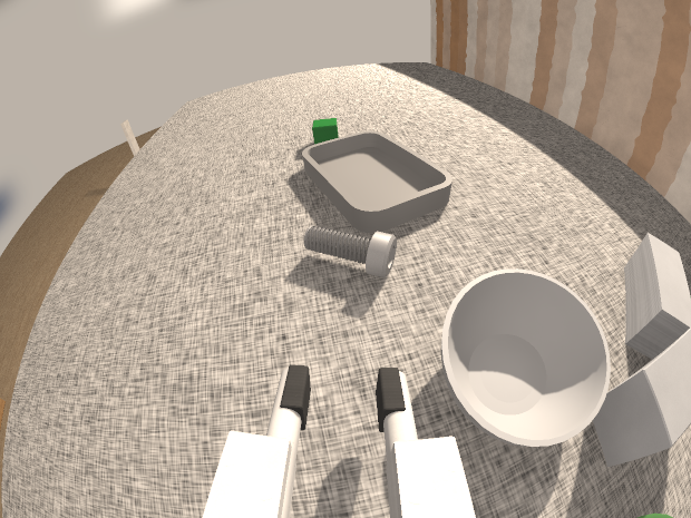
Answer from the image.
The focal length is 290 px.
> Is the point at (172, 227) located more distant from the camera compared to the block at (654, 297)?
yes
> How far off is the bolt at (354, 247) from whoever took this picture? Reply in plain English.
The estimated depth of the bolt at (354, 247) from the camera is 19.9 centimeters.
> Depth comparison between the tray at (376, 179) and the bowl at (525, 358): which is farther? Reply in plain English.
Between the bowl at (525, 358) and the tray at (376, 179), the one that lies farther from the camera is the tray.
> which is deeper the point at (361, 291) or the point at (278, 448)
Reply in plain English.
Ranking the point at (361, 291) and the point at (278, 448) by depth, the farther comes out as the point at (361, 291).
> distance camera the point at (251, 163)
Reply in plain English.
In camera coordinates, the point at (251, 163) has a depth of 35.9 centimeters.
> Depth of the point at (360, 157) from the viewer? Reply in plain English.
The depth of the point at (360, 157) is 33.1 centimeters.
> Kindly provide the distance between the bolt at (354, 247) and the bowl at (525, 358). Reply in plain English.
In the real scene, the bolt at (354, 247) and the bowl at (525, 358) are separated by 13.7 centimeters, point to point.
